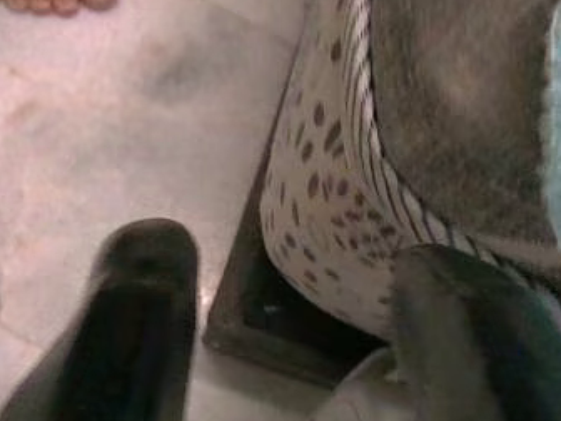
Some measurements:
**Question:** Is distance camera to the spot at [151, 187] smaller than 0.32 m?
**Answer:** no

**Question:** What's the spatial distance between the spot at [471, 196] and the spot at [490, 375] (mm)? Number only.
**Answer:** 64

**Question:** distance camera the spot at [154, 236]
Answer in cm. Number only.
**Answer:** 10

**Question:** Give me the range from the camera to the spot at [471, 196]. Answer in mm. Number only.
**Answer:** 130

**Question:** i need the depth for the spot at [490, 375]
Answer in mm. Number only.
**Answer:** 71

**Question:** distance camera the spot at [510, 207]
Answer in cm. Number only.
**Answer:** 12

